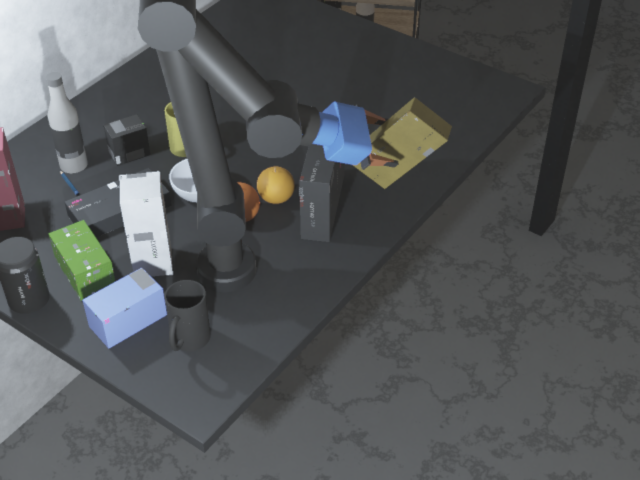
Q: How far off is the box @ (82, 259) from whoever took this picture?
(A) 189 centimeters
(B) 131 centimeters
(C) 63 centimeters
(D) 90 centimeters
A: (A) 189 centimeters
Q: Please report the distance between the lens and pixel (238, 464).
(A) 269 centimeters
(B) 170 centimeters
(C) 426 centimeters
(D) 107 centimeters
A: (A) 269 centimeters
Q: hey which is further back, pixel (588, 255) or pixel (226, 220)
(A) pixel (226, 220)
(B) pixel (588, 255)
A: (B) pixel (588, 255)
Q: So how far away from us is pixel (460, 391) in this picture?
(A) 431 centimeters
(B) 286 centimeters
A: (B) 286 centimeters
Q: How much distance separates the camera from pixel (256, 138)?
(A) 255 centimeters
(B) 643 centimeters
(C) 405 centimeters
(D) 160 centimeters
A: (D) 160 centimeters
Q: Judging from the image, how far is pixel (460, 391) from the box @ (82, 259)?
(A) 135 centimeters
(B) 196 centimeters
A: (A) 135 centimeters
Q: If I drew a straight line from pixel (238, 464) to pixel (170, 143), how long would it be?
(A) 95 centimeters
(B) 188 centimeters
A: (A) 95 centimeters
